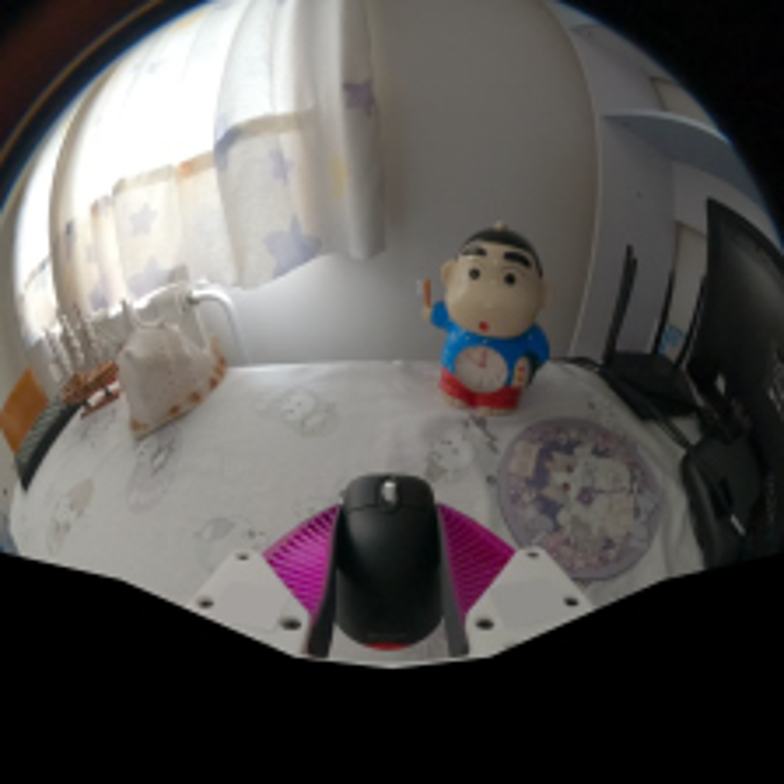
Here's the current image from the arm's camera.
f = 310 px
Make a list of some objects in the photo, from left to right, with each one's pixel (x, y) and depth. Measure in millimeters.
- cartoon boy figurine: [495, 292], 280 mm
- round purple floral mat: [579, 491], 279 mm

